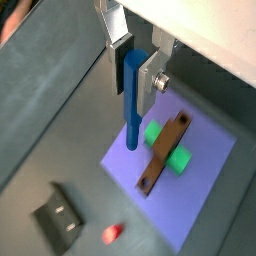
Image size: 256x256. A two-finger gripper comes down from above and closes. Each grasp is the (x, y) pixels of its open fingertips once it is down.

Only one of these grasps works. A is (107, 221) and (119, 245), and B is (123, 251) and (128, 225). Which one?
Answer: A

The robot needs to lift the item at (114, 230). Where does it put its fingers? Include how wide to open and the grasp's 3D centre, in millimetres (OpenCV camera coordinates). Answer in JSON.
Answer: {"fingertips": [[110, 219], [117, 246]], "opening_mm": 41, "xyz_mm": [-25, 170, 336]}

